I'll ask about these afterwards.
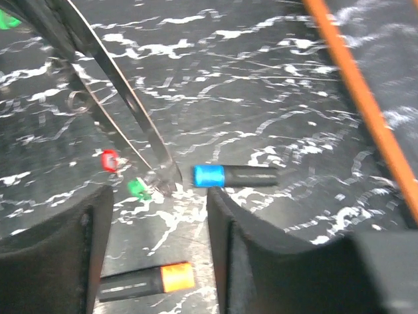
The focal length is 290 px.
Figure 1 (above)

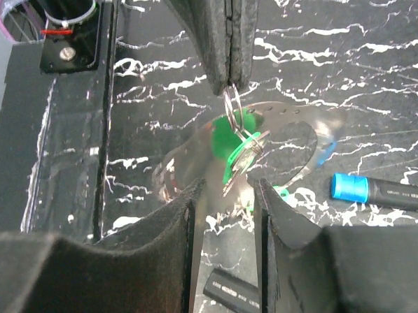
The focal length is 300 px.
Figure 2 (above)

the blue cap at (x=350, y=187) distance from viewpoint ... 29.9 cm.
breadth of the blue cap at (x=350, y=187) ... 2.5 cm.
